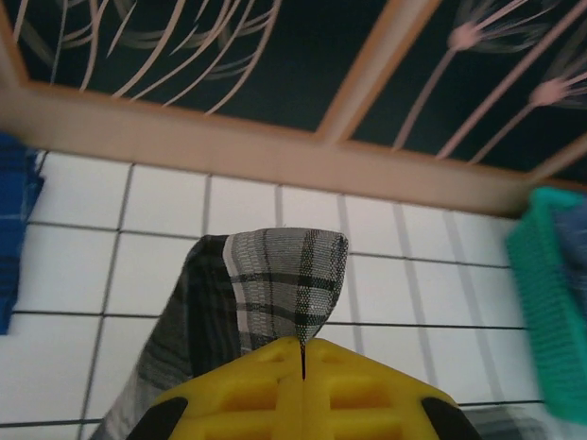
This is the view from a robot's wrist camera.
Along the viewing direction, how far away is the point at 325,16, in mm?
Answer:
About 329 mm
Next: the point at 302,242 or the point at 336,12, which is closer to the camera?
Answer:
The point at 302,242
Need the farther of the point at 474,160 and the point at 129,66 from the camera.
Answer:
The point at 474,160
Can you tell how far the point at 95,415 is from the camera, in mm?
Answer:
About 351 mm
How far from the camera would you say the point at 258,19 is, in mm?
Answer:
About 328 mm
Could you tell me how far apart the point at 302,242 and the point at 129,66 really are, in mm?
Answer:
About 337 mm
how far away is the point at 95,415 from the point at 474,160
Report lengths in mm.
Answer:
About 550 mm
